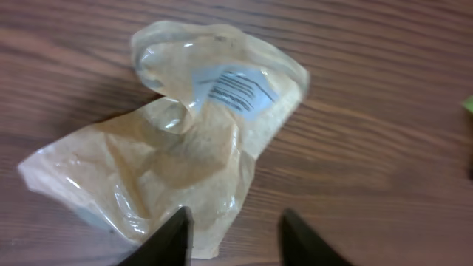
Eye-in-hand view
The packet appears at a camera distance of 0.156 meters.
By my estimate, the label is 0.157 meters from the camera.
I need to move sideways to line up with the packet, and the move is 0.046 meters to the left.
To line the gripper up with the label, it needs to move 0.002 meters to the left.
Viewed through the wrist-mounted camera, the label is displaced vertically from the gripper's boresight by 0.034 meters up.
